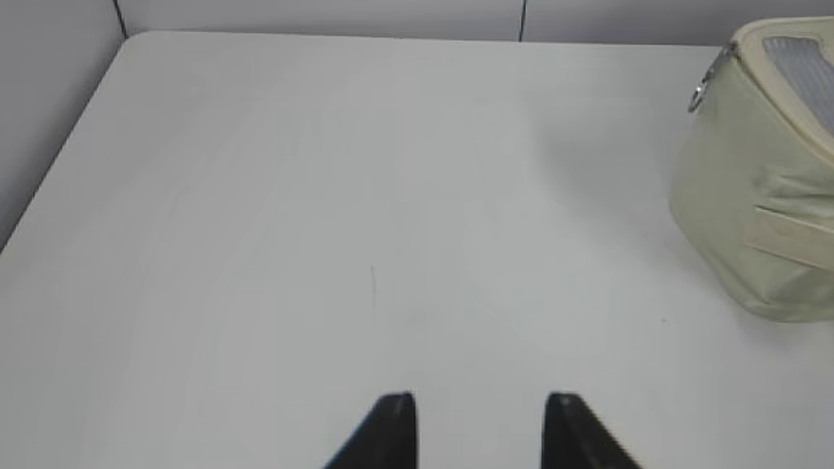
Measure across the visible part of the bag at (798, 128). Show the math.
Actual size ≈ 20.2 cm
Endpoints: (798, 18), (798, 322)
Size in pixels = 322 - 18 = 304 px
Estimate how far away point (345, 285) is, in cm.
46.8
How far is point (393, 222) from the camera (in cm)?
51.5
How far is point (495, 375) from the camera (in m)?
0.422
